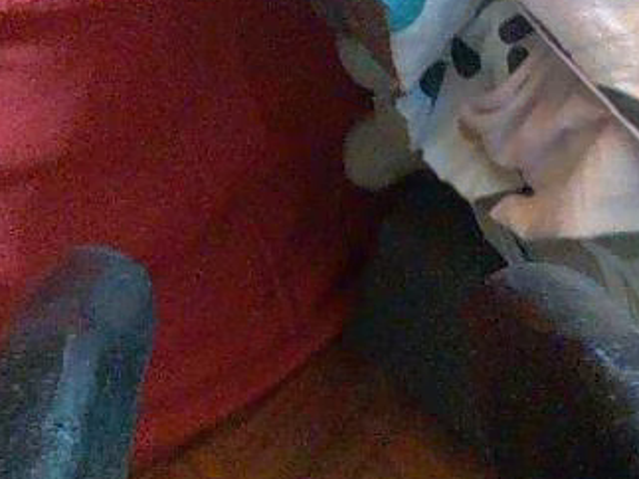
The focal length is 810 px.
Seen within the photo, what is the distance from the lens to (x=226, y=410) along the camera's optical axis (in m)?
0.609

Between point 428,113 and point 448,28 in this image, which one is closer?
point 448,28

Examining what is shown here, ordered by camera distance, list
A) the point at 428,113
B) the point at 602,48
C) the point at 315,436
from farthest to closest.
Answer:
the point at 315,436
the point at 428,113
the point at 602,48

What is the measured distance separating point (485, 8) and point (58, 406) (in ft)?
0.997

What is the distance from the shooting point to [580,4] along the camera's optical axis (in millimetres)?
290

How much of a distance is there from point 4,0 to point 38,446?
0.786 feet

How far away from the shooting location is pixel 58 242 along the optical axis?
1.245ft

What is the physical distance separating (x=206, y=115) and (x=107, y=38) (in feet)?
0.331

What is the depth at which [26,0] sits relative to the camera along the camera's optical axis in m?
0.271

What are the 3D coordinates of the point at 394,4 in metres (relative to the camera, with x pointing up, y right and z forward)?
(0.090, 0.028, 0.309)

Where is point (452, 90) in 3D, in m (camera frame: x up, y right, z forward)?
(0.068, 0.060, 0.372)

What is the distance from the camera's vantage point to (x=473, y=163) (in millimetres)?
379

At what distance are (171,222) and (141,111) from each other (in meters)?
0.085

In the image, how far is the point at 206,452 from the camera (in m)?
0.632

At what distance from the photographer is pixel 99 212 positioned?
0.390 meters

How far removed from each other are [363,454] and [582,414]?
59.2 cm

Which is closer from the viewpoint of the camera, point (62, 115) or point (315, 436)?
point (62, 115)

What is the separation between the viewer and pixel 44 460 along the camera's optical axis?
0.196 ft

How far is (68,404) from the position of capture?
65 millimetres

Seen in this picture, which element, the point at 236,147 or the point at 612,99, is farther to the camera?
the point at 236,147

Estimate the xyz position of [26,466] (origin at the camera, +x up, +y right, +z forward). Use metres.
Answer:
(-0.017, -0.023, 0.059)

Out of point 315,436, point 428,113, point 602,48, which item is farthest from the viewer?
point 315,436

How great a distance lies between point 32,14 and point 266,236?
27.4 cm
